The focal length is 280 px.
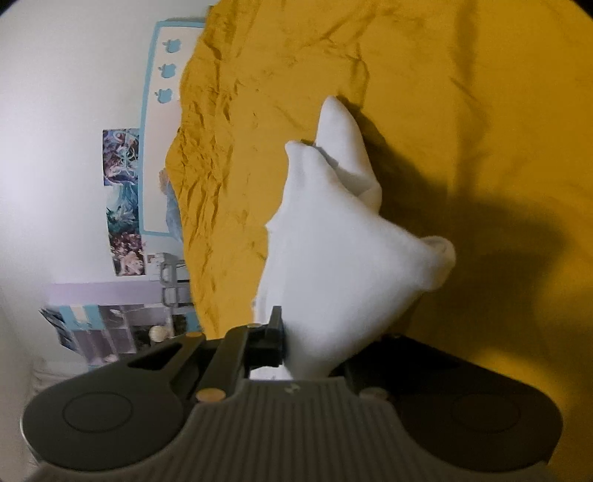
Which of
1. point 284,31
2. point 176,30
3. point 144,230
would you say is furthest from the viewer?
point 144,230

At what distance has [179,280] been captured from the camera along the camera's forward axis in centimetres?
190.9

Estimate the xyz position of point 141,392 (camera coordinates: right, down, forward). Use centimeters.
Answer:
(-3.7, 3.5, 5.2)

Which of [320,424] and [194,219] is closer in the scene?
[320,424]

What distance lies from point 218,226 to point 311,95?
71.4 cm

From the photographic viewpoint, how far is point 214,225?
0.98 metres

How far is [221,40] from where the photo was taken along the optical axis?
0.83m

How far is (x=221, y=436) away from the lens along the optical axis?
0.04m

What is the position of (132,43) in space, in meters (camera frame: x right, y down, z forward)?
(-0.960, -1.200, 1.054)

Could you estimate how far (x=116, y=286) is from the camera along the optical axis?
1.99 m

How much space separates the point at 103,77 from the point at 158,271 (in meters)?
1.58

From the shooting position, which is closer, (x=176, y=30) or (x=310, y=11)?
(x=310, y=11)

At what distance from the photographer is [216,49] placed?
0.88 meters

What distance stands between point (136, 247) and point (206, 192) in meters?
1.16

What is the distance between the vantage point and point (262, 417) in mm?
51

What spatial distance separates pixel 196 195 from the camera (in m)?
1.22

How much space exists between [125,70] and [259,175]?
153.1 cm

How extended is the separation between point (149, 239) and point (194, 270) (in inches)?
38.39

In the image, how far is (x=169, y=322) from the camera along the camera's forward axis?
199.5 cm

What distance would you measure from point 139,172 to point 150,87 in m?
0.58

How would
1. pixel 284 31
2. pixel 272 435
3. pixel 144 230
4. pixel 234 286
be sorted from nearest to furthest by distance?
pixel 272 435
pixel 284 31
pixel 234 286
pixel 144 230

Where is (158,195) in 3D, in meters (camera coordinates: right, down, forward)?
(-0.946, -0.359, 1.693)

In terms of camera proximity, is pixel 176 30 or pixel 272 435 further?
pixel 176 30
